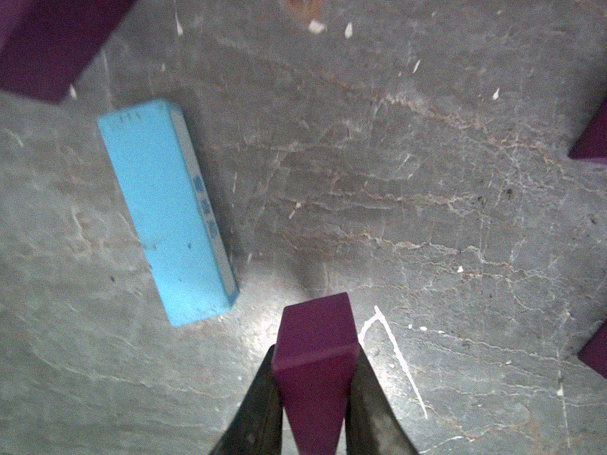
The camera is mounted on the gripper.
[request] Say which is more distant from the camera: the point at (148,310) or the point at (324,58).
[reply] the point at (148,310)
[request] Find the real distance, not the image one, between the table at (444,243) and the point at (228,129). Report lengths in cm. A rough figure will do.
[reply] 11 centimeters
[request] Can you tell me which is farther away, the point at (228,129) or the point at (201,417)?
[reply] the point at (201,417)
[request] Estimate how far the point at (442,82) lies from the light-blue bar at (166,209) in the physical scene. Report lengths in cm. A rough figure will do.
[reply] 13 centimeters
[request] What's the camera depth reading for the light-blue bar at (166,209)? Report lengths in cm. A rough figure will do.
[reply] 11 centimeters
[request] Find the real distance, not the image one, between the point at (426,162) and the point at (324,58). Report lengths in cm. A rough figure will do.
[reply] 6 centimeters
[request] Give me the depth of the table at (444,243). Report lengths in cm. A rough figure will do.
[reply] 12 centimeters
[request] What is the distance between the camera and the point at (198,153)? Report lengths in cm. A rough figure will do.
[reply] 12 centimeters
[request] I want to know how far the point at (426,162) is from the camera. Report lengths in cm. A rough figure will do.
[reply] 12 centimeters
